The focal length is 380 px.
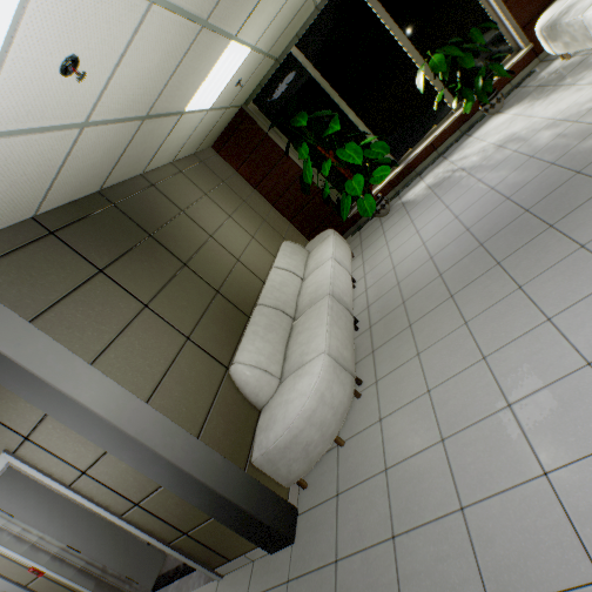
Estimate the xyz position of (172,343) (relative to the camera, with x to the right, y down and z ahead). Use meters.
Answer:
(-1.15, 0.45, 3.47)

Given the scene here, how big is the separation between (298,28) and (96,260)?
18.1 ft

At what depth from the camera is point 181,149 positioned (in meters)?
5.82

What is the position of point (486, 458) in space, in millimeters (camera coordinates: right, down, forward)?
(1153, 987, 2247)

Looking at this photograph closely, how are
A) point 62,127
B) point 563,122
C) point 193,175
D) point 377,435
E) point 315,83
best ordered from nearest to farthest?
point 62,127 < point 377,435 < point 563,122 < point 193,175 < point 315,83

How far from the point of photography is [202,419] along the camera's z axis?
10.4 feet

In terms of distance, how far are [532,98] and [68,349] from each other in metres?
6.73

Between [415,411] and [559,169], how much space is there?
2861 mm

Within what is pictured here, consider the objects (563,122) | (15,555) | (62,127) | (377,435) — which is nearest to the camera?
(62,127)

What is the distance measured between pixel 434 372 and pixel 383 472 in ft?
2.99

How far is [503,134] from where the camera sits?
5518mm

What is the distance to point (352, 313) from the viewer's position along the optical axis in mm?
4844

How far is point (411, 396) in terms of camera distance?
3.14 meters

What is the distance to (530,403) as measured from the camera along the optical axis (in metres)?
2.29

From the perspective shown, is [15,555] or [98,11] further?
[15,555]

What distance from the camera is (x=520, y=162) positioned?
452cm

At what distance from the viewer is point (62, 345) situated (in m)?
2.66

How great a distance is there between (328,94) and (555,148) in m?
4.32

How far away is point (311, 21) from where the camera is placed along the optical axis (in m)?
6.54

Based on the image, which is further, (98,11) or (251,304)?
(251,304)

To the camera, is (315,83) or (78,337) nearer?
(78,337)

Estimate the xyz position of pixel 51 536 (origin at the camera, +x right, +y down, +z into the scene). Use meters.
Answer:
(-2.58, 2.54, 3.86)

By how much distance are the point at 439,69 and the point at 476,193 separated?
2.27 m
